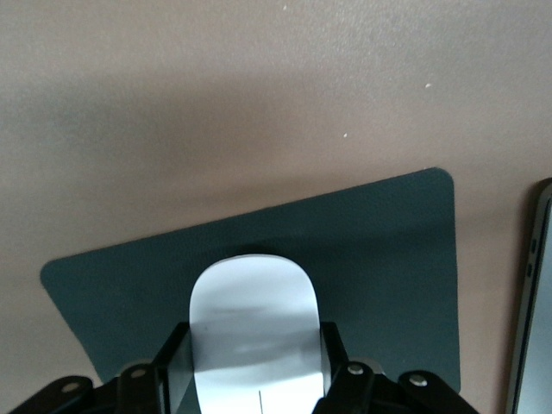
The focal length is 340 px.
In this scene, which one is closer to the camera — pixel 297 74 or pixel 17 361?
pixel 297 74

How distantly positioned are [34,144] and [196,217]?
75mm

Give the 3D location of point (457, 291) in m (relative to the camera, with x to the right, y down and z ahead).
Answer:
(0.100, 0.046, 0.186)

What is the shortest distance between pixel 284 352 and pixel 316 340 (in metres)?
0.016

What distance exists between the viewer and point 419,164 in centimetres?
15.5

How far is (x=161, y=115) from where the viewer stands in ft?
0.460

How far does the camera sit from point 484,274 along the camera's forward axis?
183 millimetres

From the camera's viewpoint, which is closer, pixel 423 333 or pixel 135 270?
pixel 135 270

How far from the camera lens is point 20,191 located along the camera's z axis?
149mm

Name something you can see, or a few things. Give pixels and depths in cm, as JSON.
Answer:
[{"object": "laptop", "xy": [530, 302], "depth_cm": 18.6}]

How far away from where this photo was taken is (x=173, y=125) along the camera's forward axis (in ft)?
0.466

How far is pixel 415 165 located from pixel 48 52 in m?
0.160

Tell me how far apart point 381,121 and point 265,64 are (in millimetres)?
56

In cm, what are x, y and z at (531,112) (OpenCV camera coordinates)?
(11.3, -4.4, 14.8)

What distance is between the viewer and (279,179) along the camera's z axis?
15.4 centimetres

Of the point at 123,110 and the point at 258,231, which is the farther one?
the point at 258,231

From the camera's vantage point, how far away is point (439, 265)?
178 mm

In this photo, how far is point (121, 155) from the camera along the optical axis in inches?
5.73
